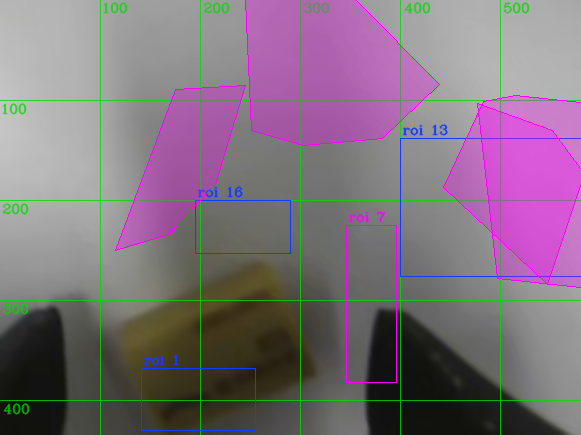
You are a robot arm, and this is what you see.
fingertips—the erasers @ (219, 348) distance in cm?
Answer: Around 0.3 centimetres to the erasers @ (219, 348).
